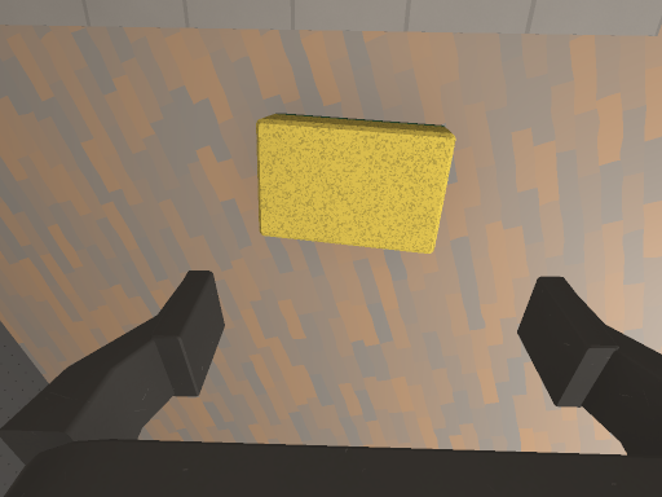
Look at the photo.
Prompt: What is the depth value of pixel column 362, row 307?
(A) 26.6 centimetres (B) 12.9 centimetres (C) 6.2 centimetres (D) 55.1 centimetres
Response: A

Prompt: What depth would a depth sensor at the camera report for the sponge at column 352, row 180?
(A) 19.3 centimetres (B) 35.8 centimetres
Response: A

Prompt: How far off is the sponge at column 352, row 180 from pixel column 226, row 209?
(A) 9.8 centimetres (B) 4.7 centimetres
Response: A

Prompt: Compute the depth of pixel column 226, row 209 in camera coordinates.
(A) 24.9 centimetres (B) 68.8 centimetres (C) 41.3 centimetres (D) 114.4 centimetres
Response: A

